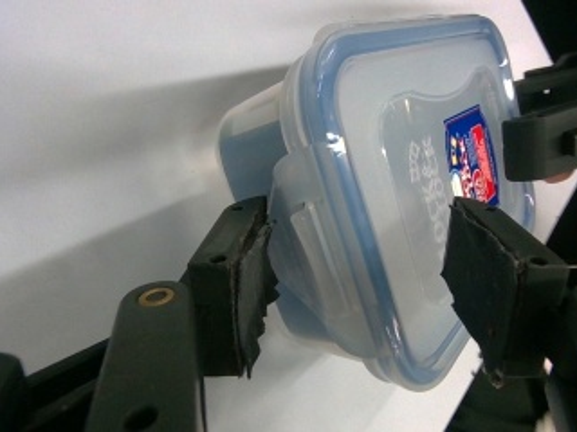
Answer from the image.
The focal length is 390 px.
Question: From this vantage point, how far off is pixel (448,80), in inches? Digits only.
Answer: 4.7

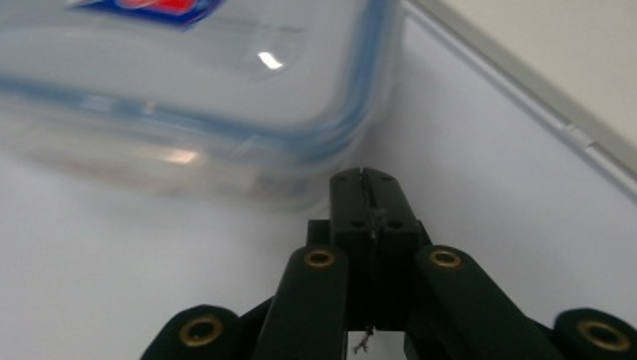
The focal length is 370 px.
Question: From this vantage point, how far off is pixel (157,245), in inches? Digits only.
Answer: 4.6

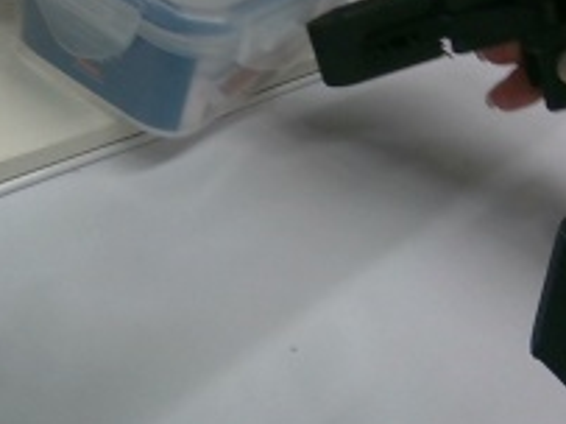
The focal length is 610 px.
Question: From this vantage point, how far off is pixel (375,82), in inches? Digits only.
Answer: 12.4

